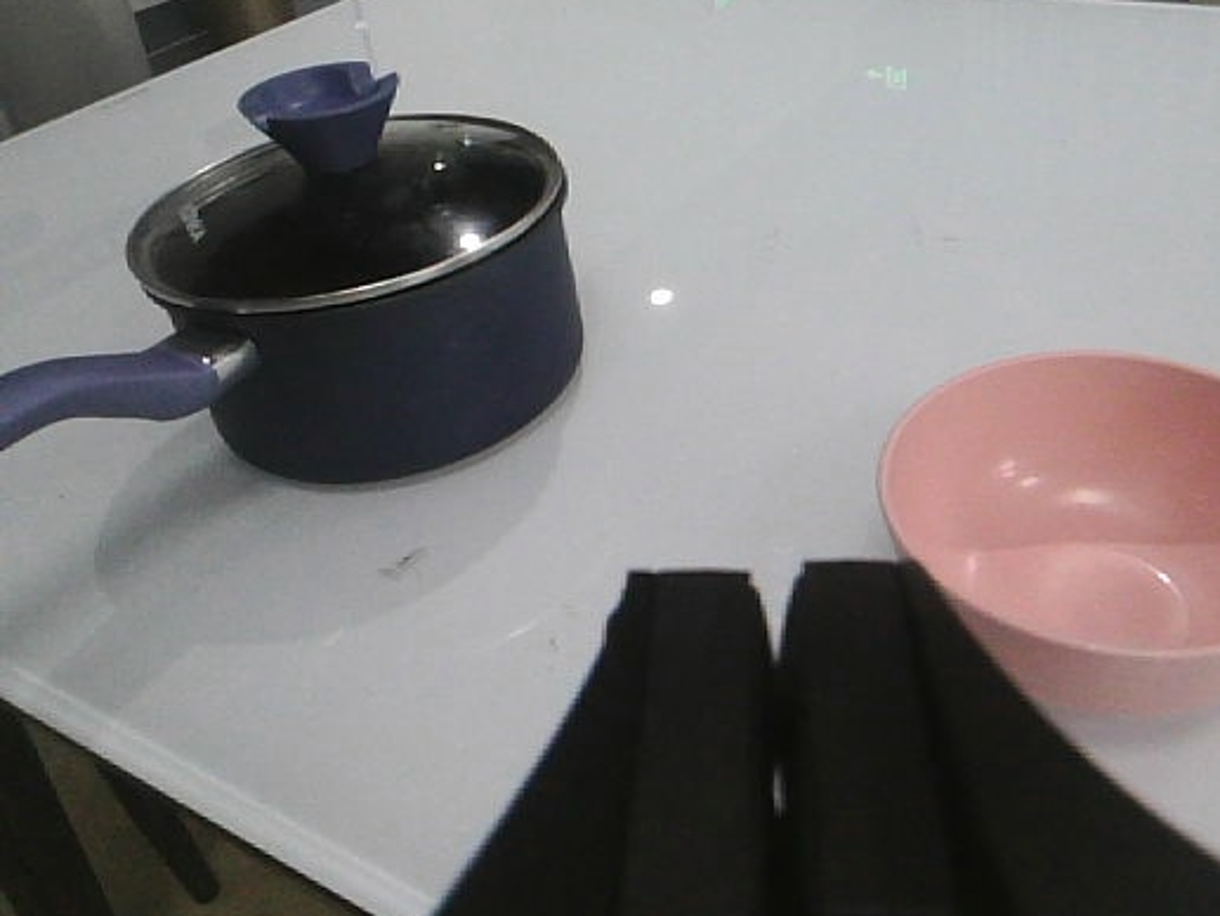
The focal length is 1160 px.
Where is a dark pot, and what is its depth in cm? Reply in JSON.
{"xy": [381, 319], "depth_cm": 41.3}
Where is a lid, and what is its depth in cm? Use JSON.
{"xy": [338, 230], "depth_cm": 43.5}
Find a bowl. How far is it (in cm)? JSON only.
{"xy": [1136, 530], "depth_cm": 38.8}
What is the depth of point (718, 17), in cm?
95.8
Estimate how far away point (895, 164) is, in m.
0.69
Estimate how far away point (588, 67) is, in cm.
87.4
